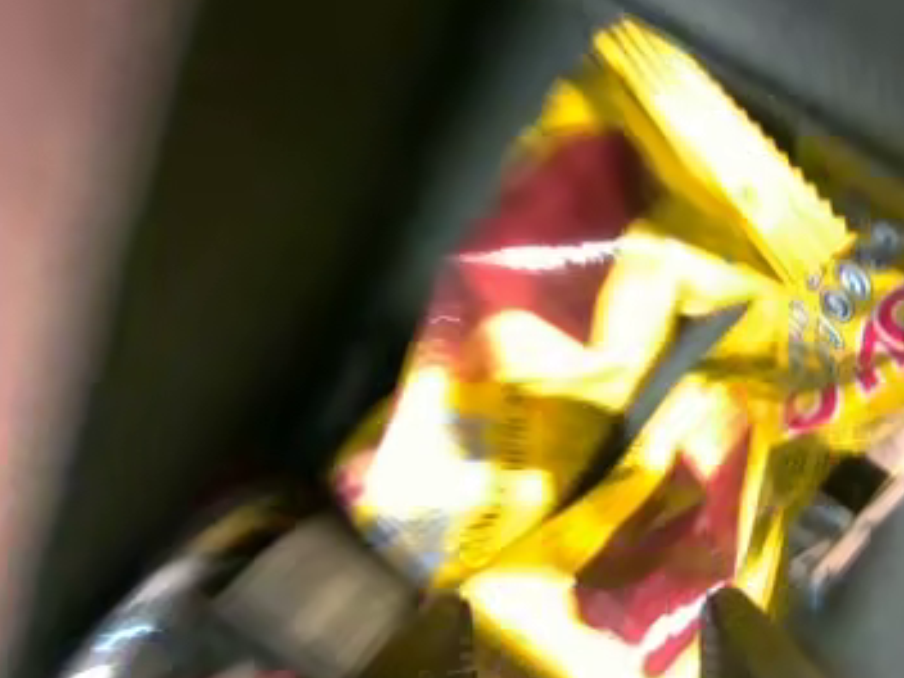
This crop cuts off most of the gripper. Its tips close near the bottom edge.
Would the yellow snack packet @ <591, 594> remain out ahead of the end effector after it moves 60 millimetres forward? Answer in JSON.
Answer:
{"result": false}
